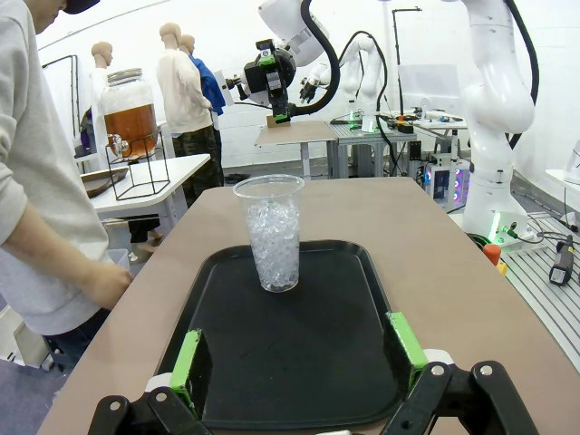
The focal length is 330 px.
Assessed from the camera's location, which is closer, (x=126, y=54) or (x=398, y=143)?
(x=398, y=143)

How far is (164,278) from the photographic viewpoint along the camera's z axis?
1.678 ft

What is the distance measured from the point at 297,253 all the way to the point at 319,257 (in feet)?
0.302

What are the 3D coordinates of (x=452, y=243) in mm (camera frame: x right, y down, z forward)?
(286, 35, 534)

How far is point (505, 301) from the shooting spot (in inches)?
14.84

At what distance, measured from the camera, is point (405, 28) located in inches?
131.85

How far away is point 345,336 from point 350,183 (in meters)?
0.555

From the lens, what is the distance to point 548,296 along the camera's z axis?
0.515 m

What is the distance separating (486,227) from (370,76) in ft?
5.976

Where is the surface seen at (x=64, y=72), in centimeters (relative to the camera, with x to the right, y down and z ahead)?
(-316.2, -212.0, 346.8)

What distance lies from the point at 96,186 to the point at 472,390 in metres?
1.236

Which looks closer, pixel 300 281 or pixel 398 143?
pixel 300 281

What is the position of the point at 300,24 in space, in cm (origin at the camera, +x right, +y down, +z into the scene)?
(2.0, -41.5, 60.1)

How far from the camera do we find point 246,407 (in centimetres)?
28.6

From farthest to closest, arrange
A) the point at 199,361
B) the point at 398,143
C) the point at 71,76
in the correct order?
1. the point at 71,76
2. the point at 398,143
3. the point at 199,361

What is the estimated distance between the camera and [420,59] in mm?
3492

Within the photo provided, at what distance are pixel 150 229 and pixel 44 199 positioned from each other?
2238 millimetres

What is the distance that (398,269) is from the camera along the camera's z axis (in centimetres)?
48.1

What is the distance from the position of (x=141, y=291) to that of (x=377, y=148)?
2.013m

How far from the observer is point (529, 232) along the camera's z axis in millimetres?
714

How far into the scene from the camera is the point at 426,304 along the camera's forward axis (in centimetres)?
40.1

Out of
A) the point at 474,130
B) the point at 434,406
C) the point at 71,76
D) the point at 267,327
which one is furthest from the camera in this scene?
the point at 71,76

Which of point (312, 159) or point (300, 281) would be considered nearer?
point (300, 281)
